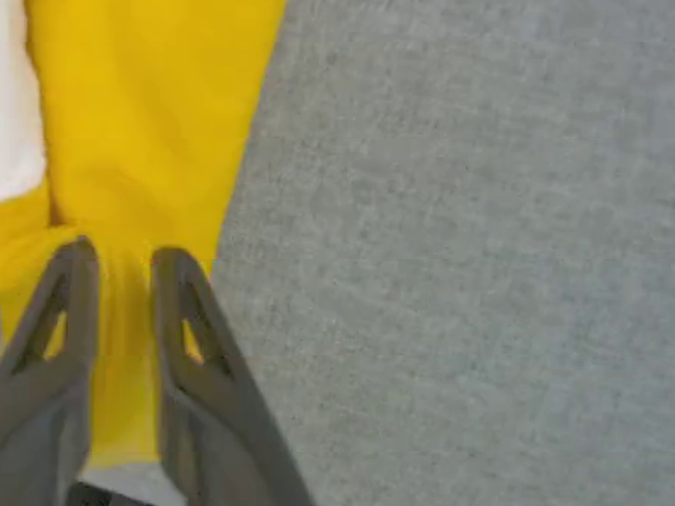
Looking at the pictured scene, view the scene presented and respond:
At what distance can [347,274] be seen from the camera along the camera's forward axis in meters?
0.123

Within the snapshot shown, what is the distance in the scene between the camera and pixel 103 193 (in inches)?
4.31

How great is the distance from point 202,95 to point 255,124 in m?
0.012

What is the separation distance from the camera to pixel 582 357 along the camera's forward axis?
0.434ft

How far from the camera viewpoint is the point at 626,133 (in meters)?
0.125

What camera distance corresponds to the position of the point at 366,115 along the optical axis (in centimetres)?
11.8

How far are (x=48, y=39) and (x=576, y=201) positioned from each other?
0.082 meters

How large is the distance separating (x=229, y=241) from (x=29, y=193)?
3.4 cm

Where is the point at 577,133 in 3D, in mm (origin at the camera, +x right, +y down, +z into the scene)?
(34, -18, 124)

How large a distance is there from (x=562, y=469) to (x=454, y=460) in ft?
0.055

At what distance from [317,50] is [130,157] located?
0.032 meters

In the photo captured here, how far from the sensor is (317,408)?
0.128 m

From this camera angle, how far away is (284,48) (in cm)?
11.4

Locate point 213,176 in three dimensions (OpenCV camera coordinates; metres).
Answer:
(-0.018, -0.011, 0.114)

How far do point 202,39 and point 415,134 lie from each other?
0.115 feet

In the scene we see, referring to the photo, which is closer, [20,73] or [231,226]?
[20,73]

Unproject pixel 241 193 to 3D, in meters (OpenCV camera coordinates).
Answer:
(-0.015, -0.009, 0.121)

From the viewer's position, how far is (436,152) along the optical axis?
0.121 m

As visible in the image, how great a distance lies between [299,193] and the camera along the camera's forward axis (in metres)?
0.119
